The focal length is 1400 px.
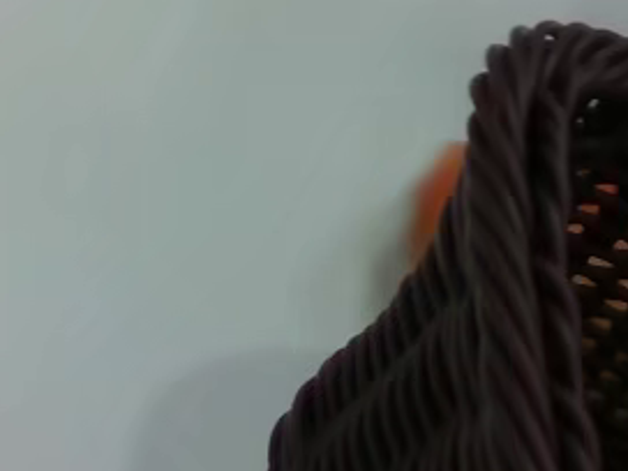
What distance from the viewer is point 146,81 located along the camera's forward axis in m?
0.41

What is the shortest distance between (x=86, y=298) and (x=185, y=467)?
5.4 centimetres

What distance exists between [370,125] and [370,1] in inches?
1.88

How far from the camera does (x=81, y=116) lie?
39.8cm

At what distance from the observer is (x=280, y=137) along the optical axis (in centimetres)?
40.4

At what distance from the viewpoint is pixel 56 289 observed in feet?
1.21

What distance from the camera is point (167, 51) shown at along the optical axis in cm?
41.4

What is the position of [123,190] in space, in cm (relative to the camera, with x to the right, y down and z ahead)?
(-5.3, -1.2, 38.7)

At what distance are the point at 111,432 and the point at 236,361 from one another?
0.04 m

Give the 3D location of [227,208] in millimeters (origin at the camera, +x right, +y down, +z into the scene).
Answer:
(-24, -7, 388)

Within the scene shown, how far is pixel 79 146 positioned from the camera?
0.39 meters

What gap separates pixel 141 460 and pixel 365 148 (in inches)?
4.54

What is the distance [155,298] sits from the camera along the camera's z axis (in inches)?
14.59

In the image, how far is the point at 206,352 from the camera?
36.5 centimetres
